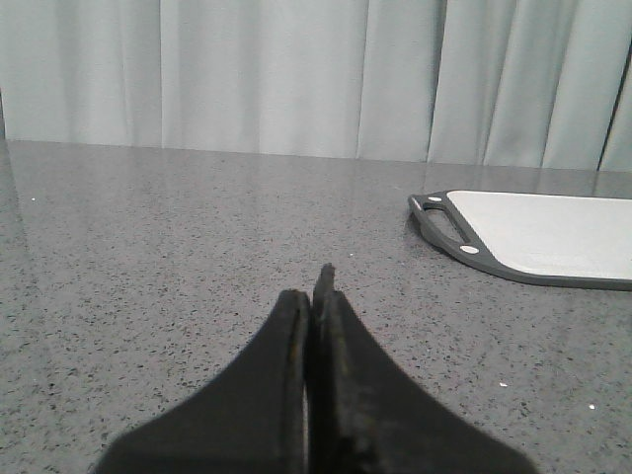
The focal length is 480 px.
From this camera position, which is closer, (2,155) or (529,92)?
(2,155)

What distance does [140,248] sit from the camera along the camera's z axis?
1.340 ft

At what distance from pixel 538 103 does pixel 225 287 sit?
62.3 cm

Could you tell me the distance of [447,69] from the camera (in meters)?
0.730

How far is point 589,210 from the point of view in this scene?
54.9 centimetres

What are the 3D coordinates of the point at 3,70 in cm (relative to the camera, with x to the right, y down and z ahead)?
(-46.4, -21.4, 72.2)

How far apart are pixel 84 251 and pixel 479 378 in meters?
0.313

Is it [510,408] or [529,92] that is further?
[529,92]

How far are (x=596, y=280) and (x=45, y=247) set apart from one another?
44.1 cm

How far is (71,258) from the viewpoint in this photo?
1.259 feet

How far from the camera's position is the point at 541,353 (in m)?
0.294

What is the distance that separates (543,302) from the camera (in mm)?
355

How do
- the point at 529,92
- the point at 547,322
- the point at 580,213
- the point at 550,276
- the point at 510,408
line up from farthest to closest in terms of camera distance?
the point at 529,92, the point at 580,213, the point at 550,276, the point at 547,322, the point at 510,408

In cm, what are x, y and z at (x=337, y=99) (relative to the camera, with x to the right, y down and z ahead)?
(3.1, -17.8, 74.5)

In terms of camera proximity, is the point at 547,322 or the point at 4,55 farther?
the point at 4,55

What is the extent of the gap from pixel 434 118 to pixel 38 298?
1.982ft

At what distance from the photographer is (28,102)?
0.743 meters

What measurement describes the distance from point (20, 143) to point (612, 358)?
2.645ft

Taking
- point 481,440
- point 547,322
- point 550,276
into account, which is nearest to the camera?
point 481,440

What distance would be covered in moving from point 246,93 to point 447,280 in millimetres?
481

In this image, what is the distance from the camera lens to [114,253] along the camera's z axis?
1.304ft

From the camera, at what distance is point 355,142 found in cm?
77.0

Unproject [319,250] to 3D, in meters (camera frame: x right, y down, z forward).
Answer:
(0.002, 0.031, 0.423)
